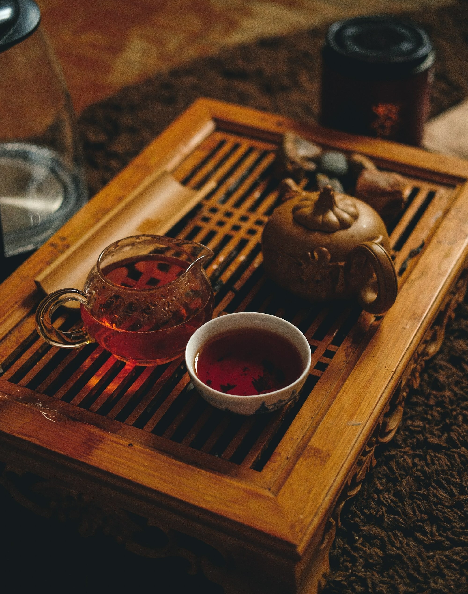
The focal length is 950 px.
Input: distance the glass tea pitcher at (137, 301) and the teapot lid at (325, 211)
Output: 5 inches.
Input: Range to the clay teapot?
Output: 22 inches.
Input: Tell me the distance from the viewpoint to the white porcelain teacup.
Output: 21 inches.
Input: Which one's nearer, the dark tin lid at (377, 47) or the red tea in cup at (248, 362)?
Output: The red tea in cup.
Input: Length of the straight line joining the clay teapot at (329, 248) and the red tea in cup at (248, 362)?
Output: 3 inches.
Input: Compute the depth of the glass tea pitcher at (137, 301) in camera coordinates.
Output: 20 inches.
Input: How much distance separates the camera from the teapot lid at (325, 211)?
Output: 22 inches.
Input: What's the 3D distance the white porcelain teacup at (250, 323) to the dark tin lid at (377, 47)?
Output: 12 inches.
